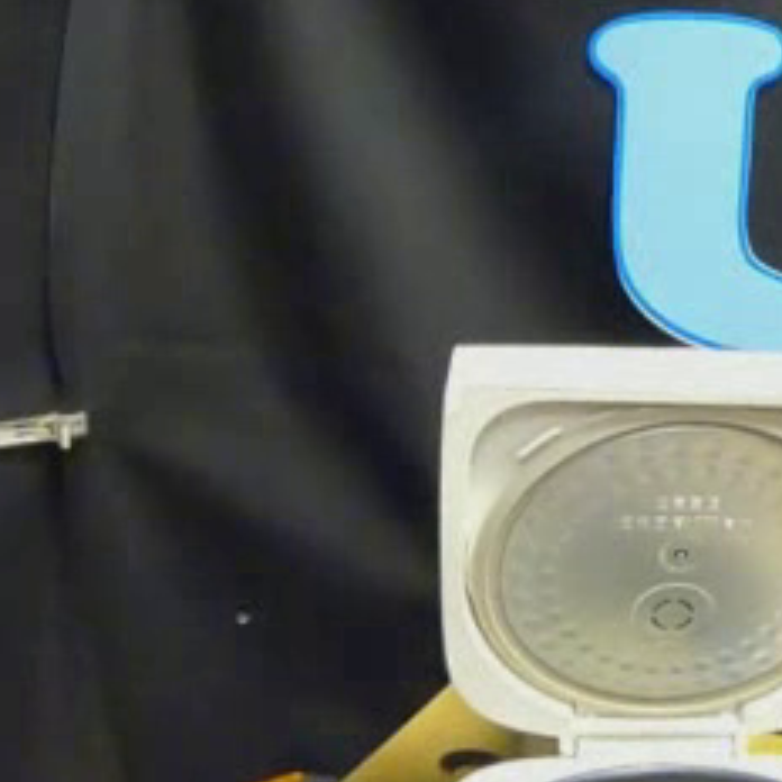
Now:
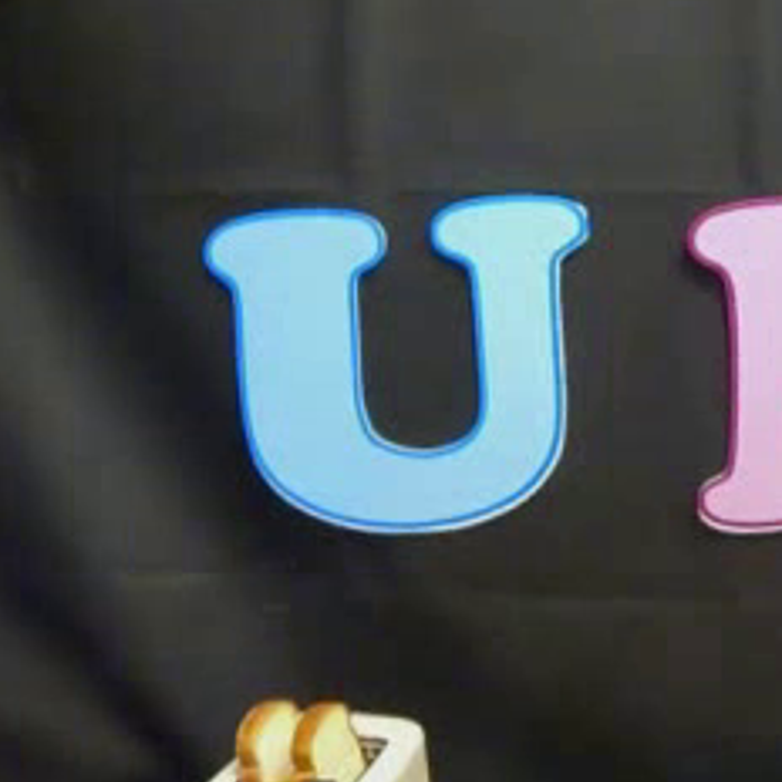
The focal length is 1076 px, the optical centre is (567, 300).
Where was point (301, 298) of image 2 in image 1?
[692, 105]
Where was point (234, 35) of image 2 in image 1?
out of view
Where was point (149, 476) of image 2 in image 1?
[494, 281]
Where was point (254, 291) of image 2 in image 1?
[641, 93]
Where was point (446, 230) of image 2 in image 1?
out of view
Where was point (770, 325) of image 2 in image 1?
out of view
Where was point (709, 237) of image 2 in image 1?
out of view
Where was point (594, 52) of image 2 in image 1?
out of view
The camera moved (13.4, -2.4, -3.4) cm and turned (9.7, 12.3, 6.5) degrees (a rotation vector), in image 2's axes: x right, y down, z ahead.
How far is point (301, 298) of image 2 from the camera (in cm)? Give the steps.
Same point in image 1: (692, 105)
Lens distortion: too large to triangulate
Estimated depth: about 89.8 cm
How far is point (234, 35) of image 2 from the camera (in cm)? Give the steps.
Same point in image 1: out of view, so can't triangulate
Estimated depth: about 91.5 cm
